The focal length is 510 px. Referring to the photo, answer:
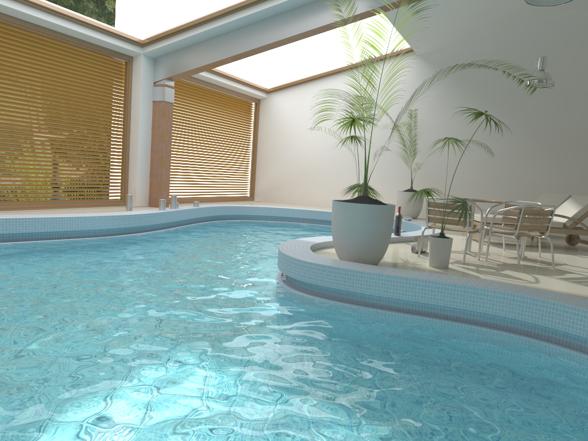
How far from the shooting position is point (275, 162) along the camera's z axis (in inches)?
589

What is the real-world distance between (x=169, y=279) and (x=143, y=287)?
0.44m

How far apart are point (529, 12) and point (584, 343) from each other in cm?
977

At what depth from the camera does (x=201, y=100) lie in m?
12.8

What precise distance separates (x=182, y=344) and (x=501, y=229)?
4934 mm

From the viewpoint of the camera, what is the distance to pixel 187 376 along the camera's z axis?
9.24 ft

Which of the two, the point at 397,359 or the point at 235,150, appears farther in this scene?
the point at 235,150

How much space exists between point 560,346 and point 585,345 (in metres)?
0.17

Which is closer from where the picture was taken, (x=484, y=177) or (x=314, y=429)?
(x=314, y=429)

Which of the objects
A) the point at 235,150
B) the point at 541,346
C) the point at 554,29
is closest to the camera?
the point at 541,346

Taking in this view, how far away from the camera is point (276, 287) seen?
5.15 meters

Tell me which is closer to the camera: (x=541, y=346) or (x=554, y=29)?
(x=541, y=346)

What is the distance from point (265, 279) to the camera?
550 cm

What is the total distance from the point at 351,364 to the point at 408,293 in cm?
140

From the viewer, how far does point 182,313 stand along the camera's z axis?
402 cm

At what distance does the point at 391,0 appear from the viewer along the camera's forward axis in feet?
27.5

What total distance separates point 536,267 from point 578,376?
2.96m

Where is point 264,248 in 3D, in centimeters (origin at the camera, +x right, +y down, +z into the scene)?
(-45, 42, 771)

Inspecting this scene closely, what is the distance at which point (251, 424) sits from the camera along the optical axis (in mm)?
2330

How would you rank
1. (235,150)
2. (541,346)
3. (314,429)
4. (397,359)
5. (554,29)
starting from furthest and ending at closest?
1. (235,150)
2. (554,29)
3. (541,346)
4. (397,359)
5. (314,429)

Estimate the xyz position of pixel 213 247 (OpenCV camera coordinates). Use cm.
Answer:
(-119, 39, 749)

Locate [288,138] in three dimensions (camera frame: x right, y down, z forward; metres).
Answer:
(-0.16, -2.39, 14.75)

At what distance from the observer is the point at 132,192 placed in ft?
34.2
